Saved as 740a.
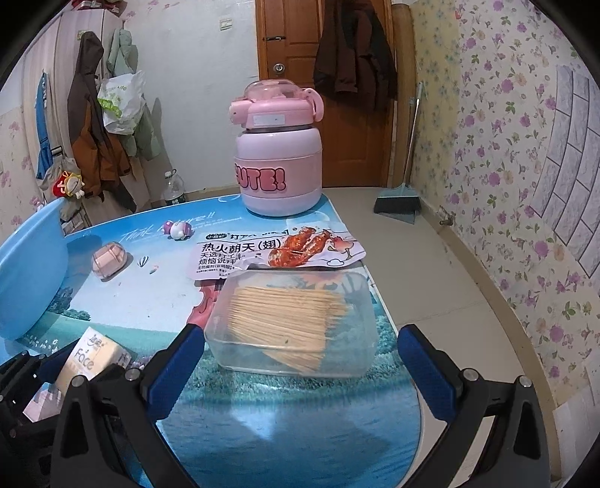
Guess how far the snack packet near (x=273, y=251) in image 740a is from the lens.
roughly 19.4 centimeters
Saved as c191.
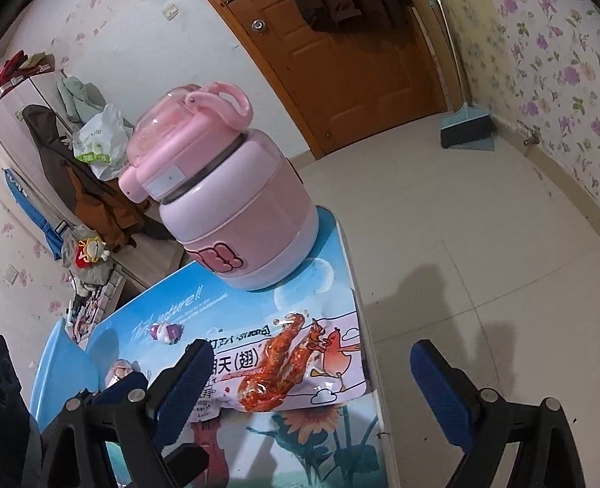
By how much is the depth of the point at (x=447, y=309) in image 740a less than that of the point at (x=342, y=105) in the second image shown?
49.5 centimeters
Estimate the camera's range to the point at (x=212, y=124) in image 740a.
roughly 126.8 centimeters
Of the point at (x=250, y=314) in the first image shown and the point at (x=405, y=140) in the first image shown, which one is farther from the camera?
the point at (x=405, y=140) in the first image shown
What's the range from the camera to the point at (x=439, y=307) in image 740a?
roughly 79.4 centimeters
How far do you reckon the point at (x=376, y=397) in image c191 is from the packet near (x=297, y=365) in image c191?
roughly 4.6 centimeters
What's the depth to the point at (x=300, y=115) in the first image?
roughly 20.2 centimeters
